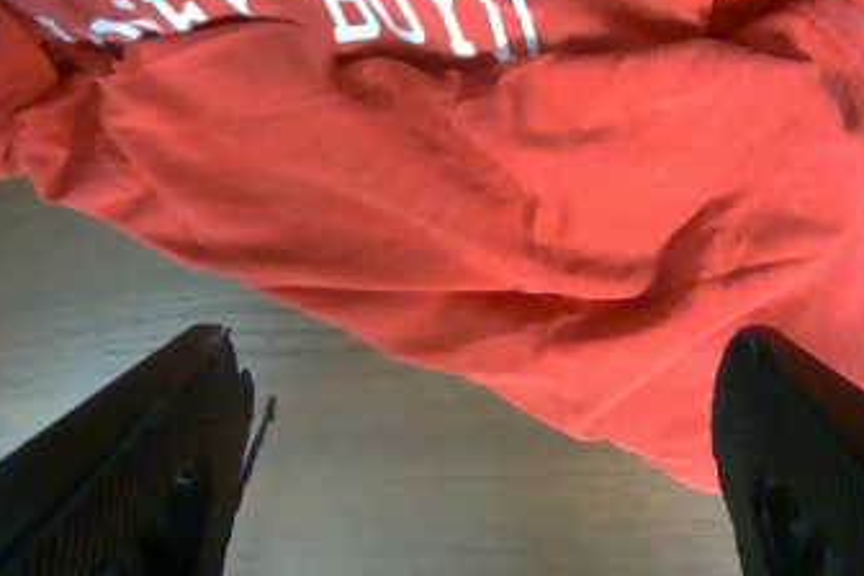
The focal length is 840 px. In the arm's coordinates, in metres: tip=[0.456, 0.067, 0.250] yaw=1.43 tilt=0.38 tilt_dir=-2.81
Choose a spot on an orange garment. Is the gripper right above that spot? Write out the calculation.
Orange garment: at (461, 73)
Where the gripper would land: (592, 212)
Offset right in the image ~ -0.051 m
Offset up in the image ~ 0.053 m
Image right, in the arm's axes = (cos(yaw), sin(yaw)) = (cos(1.43), sin(1.43)) = (0.140, 0.990)
Image up, in the arm's axes = (-sin(yaw), cos(yaw)) = (-0.990, 0.140)
Move = offset right * image right + offset up * image up = -0.051 * (0.140, 0.990) + 0.053 * (-0.990, 0.140) = (-0.060, -0.043) m
Target = tip + move = (0.456, 0.067) + (-0.060, -0.043) = (0.396, 0.024) m
Length of the move = sqrt((-0.060)**2 + (-0.043)**2) = 0.074 m
Lined up (within 0.02 m)? 0.074 >= 0.02, so no
